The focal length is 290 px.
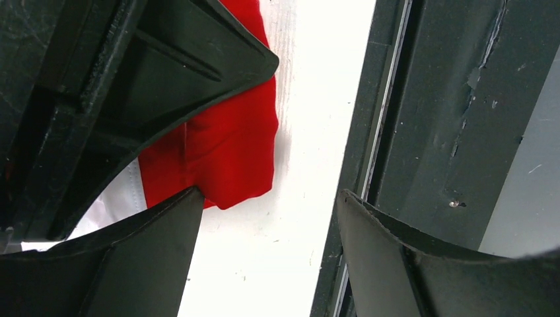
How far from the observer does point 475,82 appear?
0.214m

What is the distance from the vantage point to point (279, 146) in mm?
191

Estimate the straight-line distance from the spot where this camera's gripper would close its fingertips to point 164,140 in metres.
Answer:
0.063

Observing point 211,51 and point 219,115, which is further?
point 219,115

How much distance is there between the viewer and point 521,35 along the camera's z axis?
210 millimetres

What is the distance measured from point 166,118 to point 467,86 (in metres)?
0.217

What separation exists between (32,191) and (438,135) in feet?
0.806

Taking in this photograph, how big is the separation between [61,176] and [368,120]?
0.180m

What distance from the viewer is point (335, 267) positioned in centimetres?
24.5

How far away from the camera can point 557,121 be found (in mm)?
253

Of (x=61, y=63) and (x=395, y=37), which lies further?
(x=395, y=37)

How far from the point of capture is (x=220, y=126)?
0.143 metres

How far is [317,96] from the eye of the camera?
18.6 cm

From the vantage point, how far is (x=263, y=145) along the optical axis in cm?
15.8

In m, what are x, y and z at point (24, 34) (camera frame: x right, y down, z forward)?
(-0.058, -0.029, 0.065)

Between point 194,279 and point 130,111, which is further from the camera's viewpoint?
point 194,279

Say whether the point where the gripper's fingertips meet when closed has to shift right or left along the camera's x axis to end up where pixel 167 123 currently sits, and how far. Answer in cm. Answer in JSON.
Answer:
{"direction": "left", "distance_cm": 4.0}

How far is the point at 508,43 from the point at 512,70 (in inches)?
0.90

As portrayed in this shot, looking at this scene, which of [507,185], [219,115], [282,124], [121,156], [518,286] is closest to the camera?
[518,286]

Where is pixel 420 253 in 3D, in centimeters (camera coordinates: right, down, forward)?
(3.3, 2.1, 6.6)

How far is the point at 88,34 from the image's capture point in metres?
0.078

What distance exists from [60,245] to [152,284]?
0.030m

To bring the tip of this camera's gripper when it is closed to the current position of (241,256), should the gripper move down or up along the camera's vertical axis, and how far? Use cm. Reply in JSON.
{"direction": "down", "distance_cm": 5.3}

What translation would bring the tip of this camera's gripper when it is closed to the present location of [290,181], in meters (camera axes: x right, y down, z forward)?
(0.014, -0.003, 0.053)

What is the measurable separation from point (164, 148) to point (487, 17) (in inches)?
9.18

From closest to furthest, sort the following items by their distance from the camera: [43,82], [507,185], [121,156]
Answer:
[43,82], [121,156], [507,185]

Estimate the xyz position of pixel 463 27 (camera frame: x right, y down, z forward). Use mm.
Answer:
(129, -94, 197)
